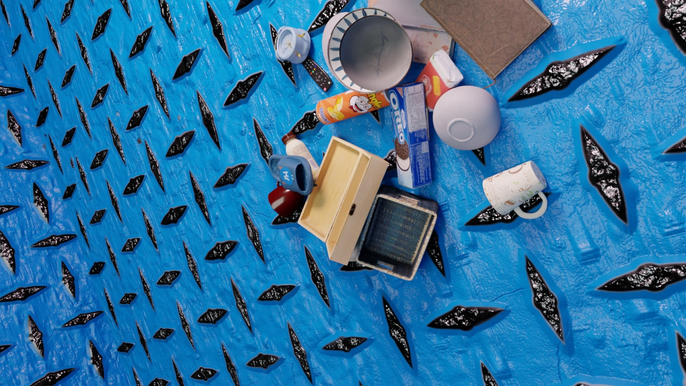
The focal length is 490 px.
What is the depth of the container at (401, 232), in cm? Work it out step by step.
Endpoints: (411, 193), (381, 271)
Real size ≈ 19.3 cm
Apparent size = √((411 - 381)² + (271 - 193)²) = 84 px
Distance = focal length · real size / apparent size = 490 · 19.3 / 84 = 112.6 cm
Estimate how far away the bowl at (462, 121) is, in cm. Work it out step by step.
Endpoints: (432, 118), (500, 118)
Real size ≈ 13.6 cm
Apparent size = 500 - 432 = 68 px
Distance = focal length · real size / apparent size = 490 · 13.6 / 68 = 98.0 cm
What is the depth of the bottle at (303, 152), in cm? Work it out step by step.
Endpoints: (282, 136), (318, 171)
Real size ≈ 13.5 cm
Apparent size = √((318 - 282)² + (171 - 136)²) = 50 px
Distance = focal length · real size / apparent size = 490 · 13.5 / 50 = 132.3 cm
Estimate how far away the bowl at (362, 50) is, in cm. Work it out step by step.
Endpoints: (325, 55), (412, 55)
Real size ≈ 19.0 cm
Apparent size = 412 - 325 = 87 px
Distance = focal length · real size / apparent size = 490 · 19.0 / 87 = 107.0 cm
